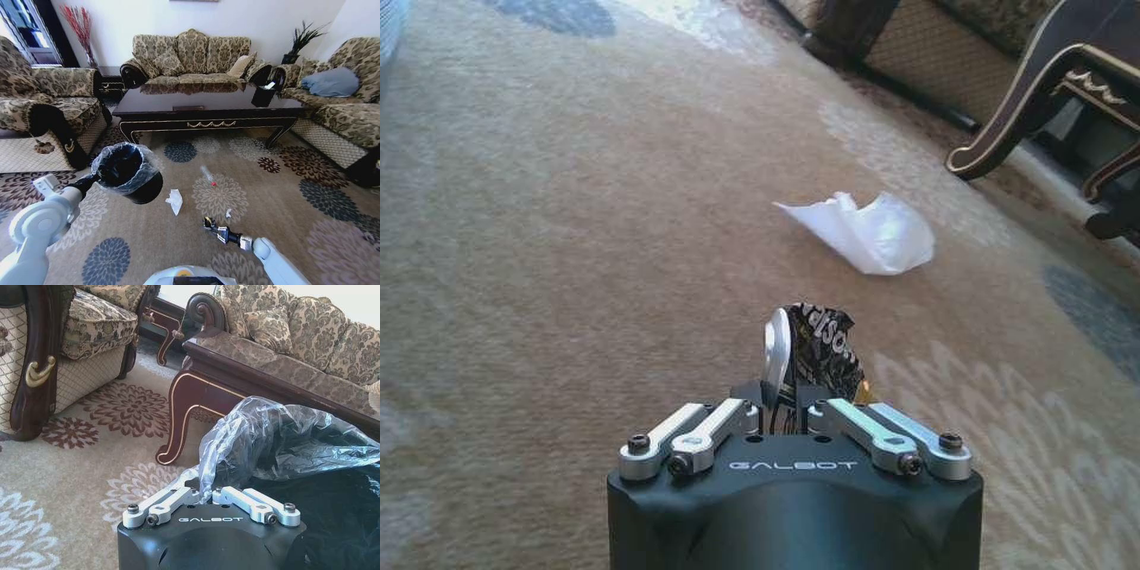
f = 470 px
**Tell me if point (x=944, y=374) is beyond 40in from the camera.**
No.

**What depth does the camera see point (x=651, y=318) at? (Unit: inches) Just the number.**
11.3

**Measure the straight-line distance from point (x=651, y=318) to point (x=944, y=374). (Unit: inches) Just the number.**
10.4

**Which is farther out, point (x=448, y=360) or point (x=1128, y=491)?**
point (x=1128, y=491)

